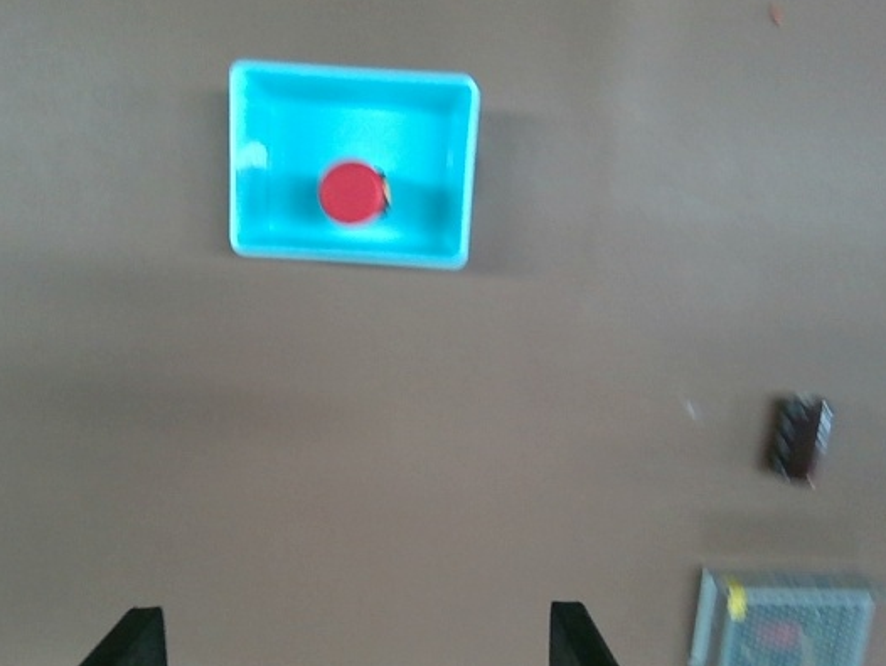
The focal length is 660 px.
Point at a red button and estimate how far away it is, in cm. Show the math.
Pixel: (354, 187)
Endpoints: (319, 193), (386, 193)
Size in the image = 386 - 319 = 67 px
Actual size ~ 3.9 cm
Distance from the camera = focal length * actual size / size in the image = 660 * 3.9 / 67 = 38.4 cm
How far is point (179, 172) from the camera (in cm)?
45.4
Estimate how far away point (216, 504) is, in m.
0.511
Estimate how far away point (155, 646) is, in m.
0.146
